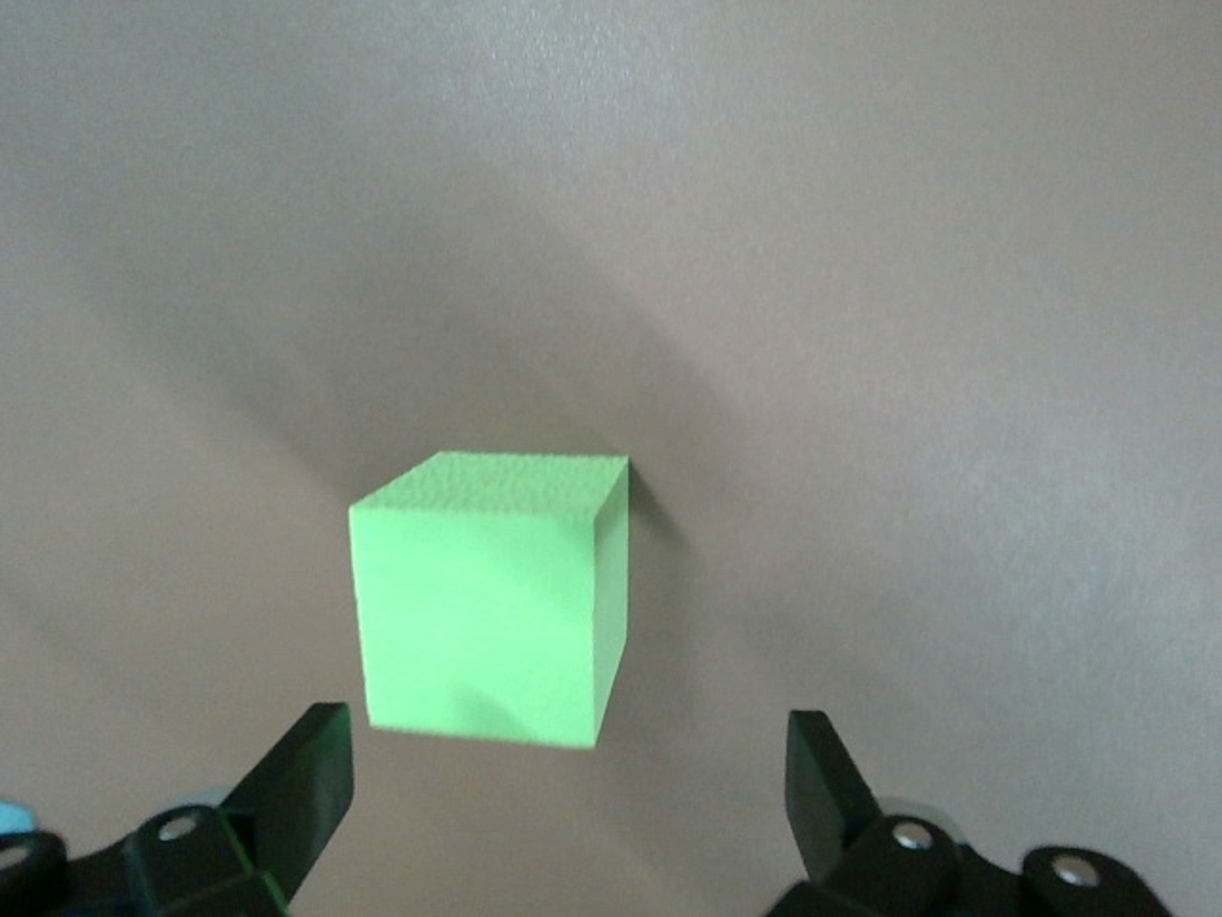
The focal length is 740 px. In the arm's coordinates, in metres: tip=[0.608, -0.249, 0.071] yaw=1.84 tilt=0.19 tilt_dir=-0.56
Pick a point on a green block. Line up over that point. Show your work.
Green block: pixel (493, 598)
Going straight down, the gripper lands at: (583, 708)
Error right in the picture ≈ -0.021 m
Error up in the picture ≈ 0.029 m
Picture right, in the arm's axes = (cos(yaw), sin(yaw)) = (cos(1.84), sin(1.84)) = (-0.266, 0.964)
Picture up, in the arm's axes = (-sin(yaw), cos(yaw)) = (-0.964, -0.266)
Move = error right × picture right + error up × picture up = -0.021 × (-0.266, 0.964) + 0.029 × (-0.964, -0.266) = (-0.022, -0.028) m
Goal = tip + move = (0.608, -0.249) + (-0.022, -0.028) = (0.586, -0.277) m
Length of the move = √((-0.022)² + (-0.028)²) = 0.036 m
Already lined up (within 0.02 m)? 0.036 ≥ 0.02, so no
